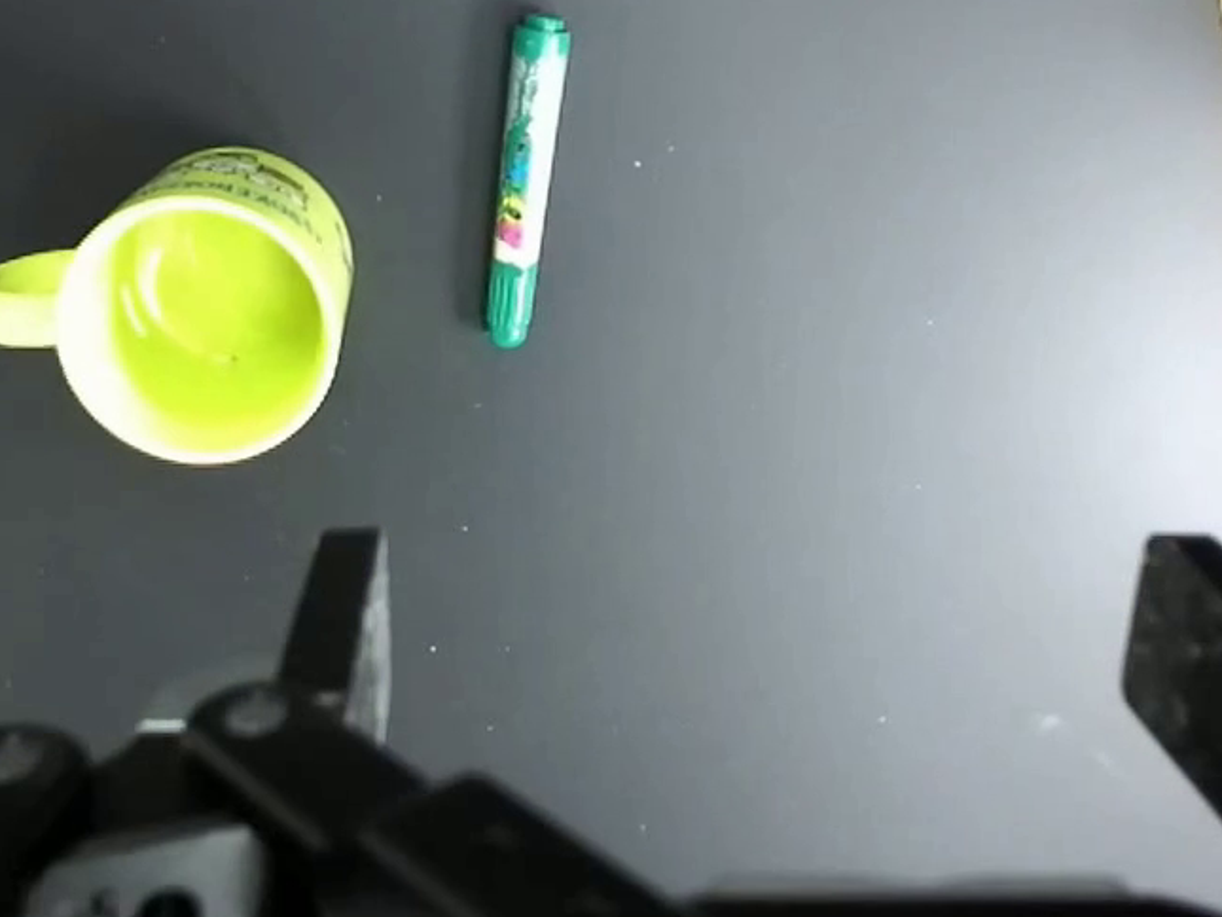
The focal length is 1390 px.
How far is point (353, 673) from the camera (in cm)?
12.7
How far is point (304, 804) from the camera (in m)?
0.103
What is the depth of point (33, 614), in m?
0.566
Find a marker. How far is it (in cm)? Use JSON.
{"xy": [525, 179], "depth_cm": 49.1}
